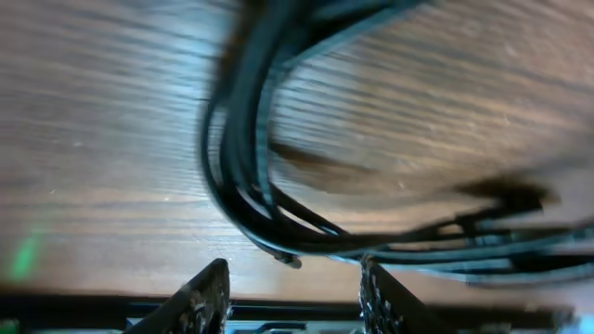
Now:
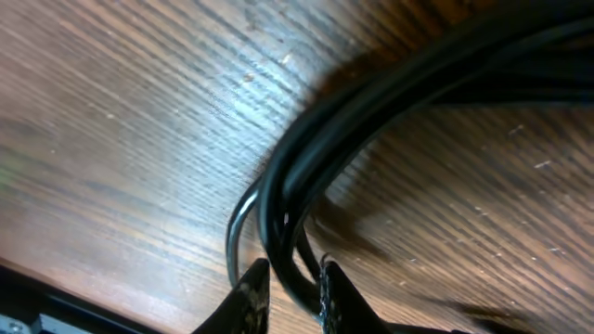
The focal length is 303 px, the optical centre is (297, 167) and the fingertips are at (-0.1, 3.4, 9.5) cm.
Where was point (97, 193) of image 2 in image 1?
[111, 211]
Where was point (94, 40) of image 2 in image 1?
[21, 86]
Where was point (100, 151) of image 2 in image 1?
[89, 176]
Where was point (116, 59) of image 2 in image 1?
[49, 95]
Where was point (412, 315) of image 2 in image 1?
[425, 211]
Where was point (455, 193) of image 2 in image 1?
[401, 87]
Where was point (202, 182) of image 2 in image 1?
[186, 167]
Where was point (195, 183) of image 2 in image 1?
[180, 170]
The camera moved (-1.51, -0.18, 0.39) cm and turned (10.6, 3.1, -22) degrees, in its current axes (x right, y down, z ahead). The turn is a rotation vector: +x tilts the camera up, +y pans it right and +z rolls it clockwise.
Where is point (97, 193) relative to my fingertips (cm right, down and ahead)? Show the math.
Same point in image 1: (111, 211)
Lens distortion: small
With the camera's turn undone = (111, 211) rotated by (-10.6, -3.1, 22) degrees = (69, 189)
Disparity in x = 69 − 97 = -28 px
Pixels from centre = 69 − 297 = -228 px
Depth = (focal length × move right − pixels from centre × move ahead) ÷ disparity = (303 × (-1.51) − (-228) × 0.39) ÷ (-28) = (-457.53 − (-88.92)) ÷ (-28) = -368.61 ÷ (-28) = 13.2 cm
Right of the camera = (x − centre x) × depth ÷ focal length = (97 − 297) × 13.2 ÷ 303 = -8.7 cm
Down from the camera = (y − centre y) × depth ÷ focal length = (193 − 167) × 13.2 ÷ 303 = 1.1 cm
From the fingertips = (right, down, depth) − fingertips = (-8.7, 1.1, 13.2) − (-0.1, 3.4, 9.5) = (-8.6, -2.3, 3.7) cm
Would the fingertips close on that exact spot? no
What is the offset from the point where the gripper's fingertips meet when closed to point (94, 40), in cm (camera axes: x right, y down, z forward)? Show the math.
Same point in image 1: (21, 86)
Lens distortion: small
With the camera's turn undone = (21, 86) rotated by (-10.6, -3.1, 22) degrees = (49, 42)
Disparity in x = 49 − 94 = -45 px
Pixels from centre = 49 − 297 = -248 px
Depth = (focal length × move right − pixels from centre × move ahead) ÷ disparity = (303 × (-1.51) − (-248) × 0.39) ÷ (-45) = (-457.53 − (-96.72)) ÷ (-45) = -360.81 ÷ (-45) = 8.0 cm
Right of the camera = (x − centre x) × depth ÷ focal length = (94 − 297) × 8.0 ÷ 303 = -5.4 cm
Down from the camera = (y − centre y) × depth ÷ focal length = (40 − 167) × 8.0 ÷ 303 = -3.4 cm
From the fingertips = (right, down, depth) − fingertips = (-5.4, -3.4, 8.0) − (-0.1, 3.4, 9.5) = (-5.3, -6.8, -1.5) cm
Would the fingertips close on that exact spot? no
